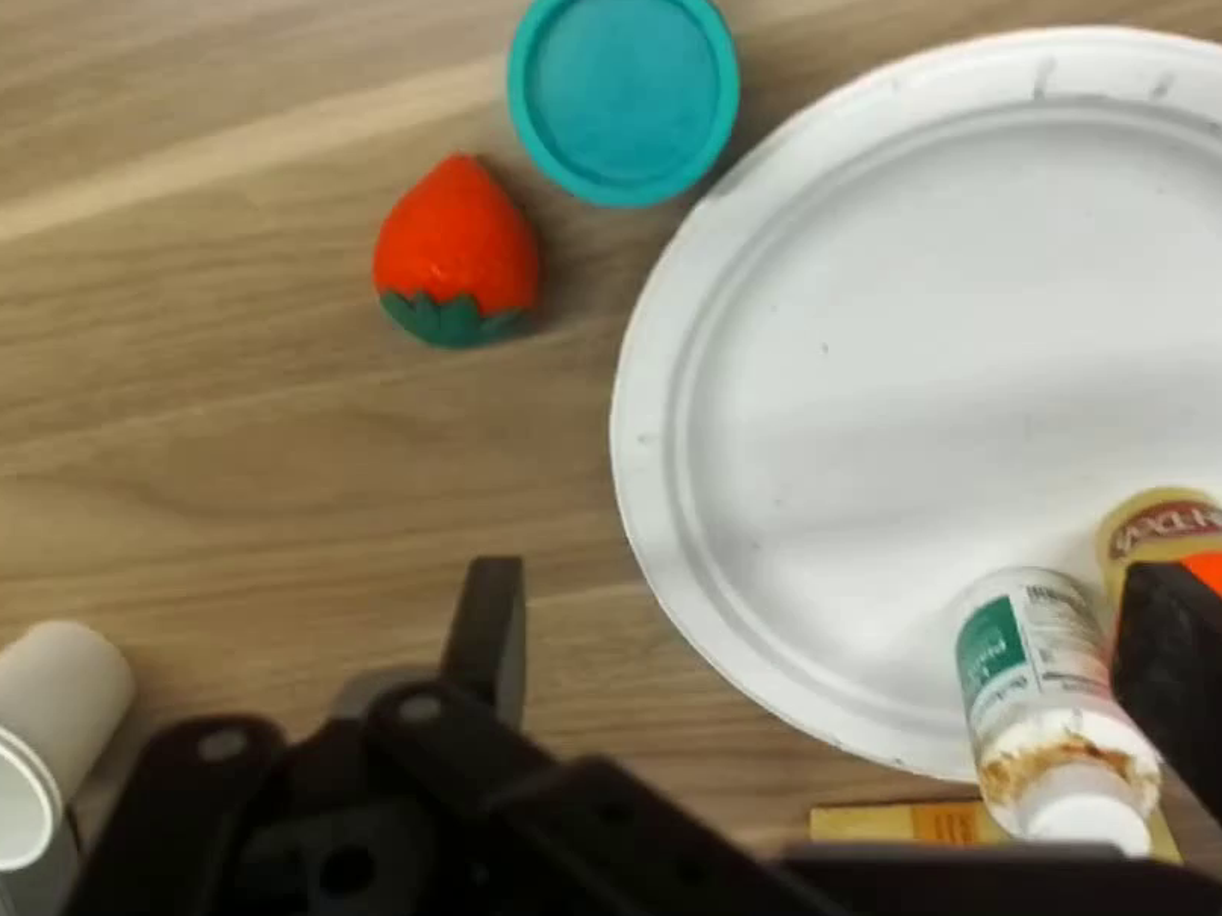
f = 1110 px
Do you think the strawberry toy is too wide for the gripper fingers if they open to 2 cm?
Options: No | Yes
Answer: Yes
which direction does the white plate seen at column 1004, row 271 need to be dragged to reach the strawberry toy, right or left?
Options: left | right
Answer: left
